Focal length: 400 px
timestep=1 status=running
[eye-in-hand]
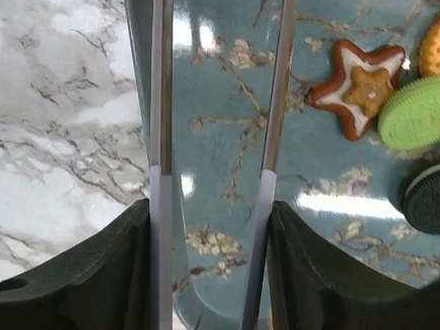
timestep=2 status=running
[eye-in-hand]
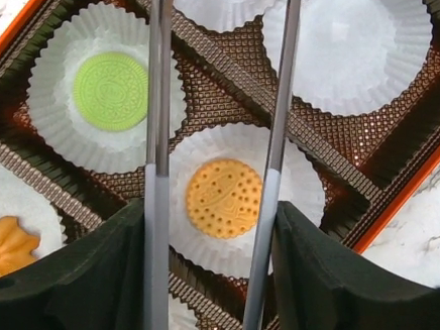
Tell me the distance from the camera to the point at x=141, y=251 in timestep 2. 123 mm
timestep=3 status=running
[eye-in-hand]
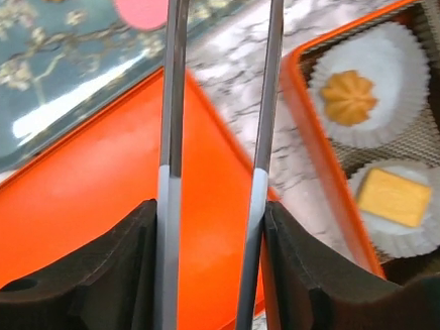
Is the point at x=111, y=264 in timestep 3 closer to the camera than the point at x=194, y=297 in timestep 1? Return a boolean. true
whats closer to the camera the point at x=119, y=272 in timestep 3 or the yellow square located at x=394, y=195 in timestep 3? the point at x=119, y=272 in timestep 3
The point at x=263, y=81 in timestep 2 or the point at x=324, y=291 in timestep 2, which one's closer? the point at x=324, y=291 in timestep 2
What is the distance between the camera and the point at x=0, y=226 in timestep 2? 233 mm
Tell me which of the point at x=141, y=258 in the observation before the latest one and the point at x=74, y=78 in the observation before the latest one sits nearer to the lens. the point at x=141, y=258 in the observation before the latest one
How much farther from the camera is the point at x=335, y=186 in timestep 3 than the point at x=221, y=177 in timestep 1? 51 mm
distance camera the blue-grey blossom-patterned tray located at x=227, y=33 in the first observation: 200 mm
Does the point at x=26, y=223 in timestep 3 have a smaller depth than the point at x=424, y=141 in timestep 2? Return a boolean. false
